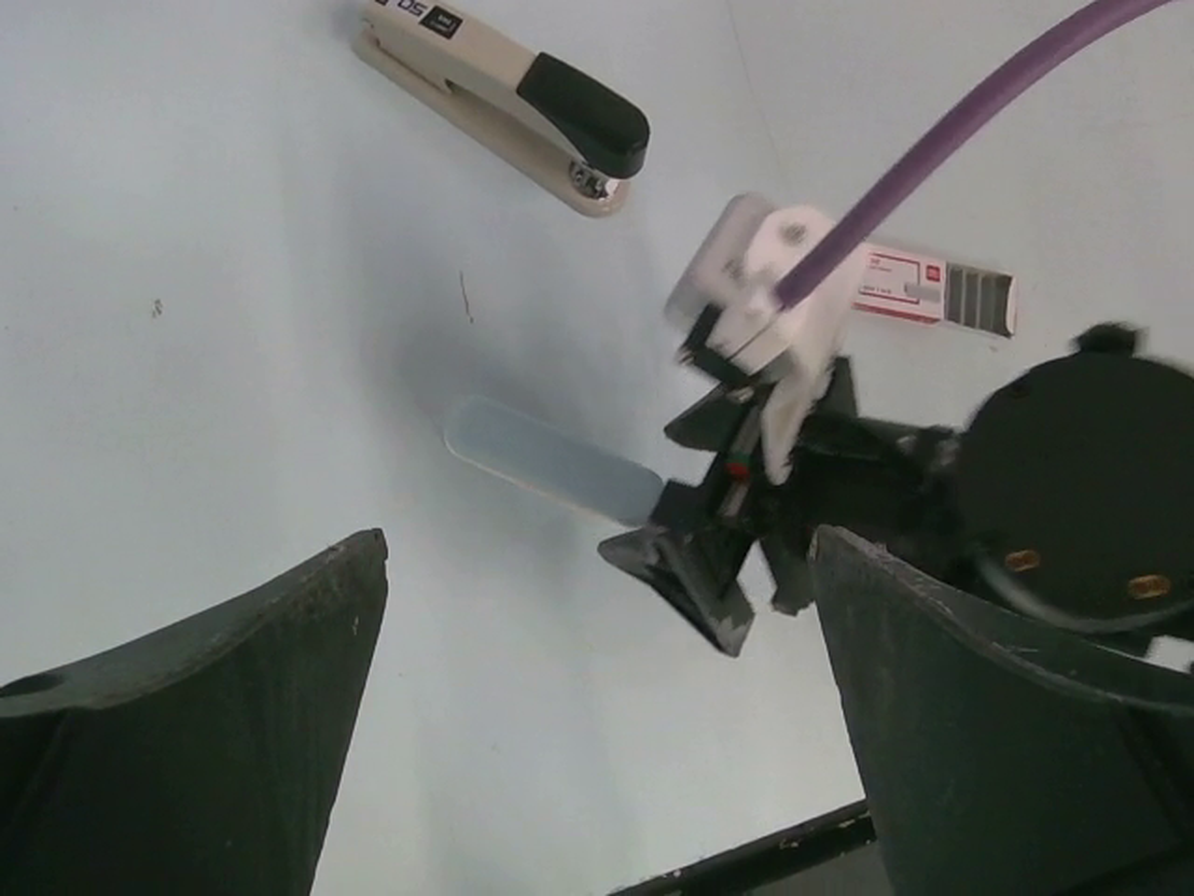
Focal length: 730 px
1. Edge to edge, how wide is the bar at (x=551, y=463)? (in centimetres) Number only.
2.8
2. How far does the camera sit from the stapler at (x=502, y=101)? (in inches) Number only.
13.8
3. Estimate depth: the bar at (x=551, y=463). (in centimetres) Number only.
33.1
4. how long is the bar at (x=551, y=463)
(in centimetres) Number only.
10.2
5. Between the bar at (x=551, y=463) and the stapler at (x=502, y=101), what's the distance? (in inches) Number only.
7.0
